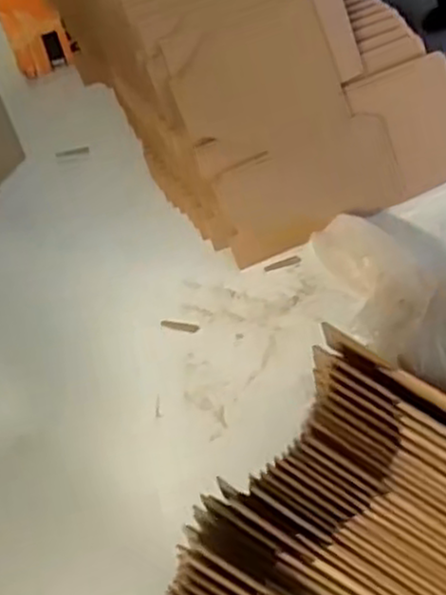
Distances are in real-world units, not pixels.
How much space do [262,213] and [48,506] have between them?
301 mm

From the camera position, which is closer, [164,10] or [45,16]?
[164,10]

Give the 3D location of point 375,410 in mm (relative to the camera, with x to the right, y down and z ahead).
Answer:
(81, 60, 400)

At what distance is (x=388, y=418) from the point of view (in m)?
0.398

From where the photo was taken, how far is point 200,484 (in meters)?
0.596

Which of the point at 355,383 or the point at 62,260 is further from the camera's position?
the point at 62,260

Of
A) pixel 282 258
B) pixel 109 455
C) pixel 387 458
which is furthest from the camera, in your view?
pixel 282 258

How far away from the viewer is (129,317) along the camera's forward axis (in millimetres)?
660

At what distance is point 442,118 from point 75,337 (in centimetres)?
38.9

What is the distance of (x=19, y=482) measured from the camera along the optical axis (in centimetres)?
61.1

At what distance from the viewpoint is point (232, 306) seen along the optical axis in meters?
0.658

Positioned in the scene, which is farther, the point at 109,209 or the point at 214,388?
the point at 109,209

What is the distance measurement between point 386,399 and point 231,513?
104 mm

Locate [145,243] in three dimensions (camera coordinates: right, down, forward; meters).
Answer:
(-0.070, -0.049, 0.691)

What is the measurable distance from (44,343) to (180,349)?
12.0cm

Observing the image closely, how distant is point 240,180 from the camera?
656 mm

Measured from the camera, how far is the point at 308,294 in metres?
0.667

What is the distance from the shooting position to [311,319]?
2.145 feet

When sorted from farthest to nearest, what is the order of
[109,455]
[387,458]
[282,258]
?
[282,258], [109,455], [387,458]

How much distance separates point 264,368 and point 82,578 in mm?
217

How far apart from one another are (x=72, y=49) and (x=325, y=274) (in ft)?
1.122

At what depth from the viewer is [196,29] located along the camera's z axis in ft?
2.036

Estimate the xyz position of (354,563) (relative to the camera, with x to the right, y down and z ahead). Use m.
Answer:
(0.063, 0.128, 0.361)
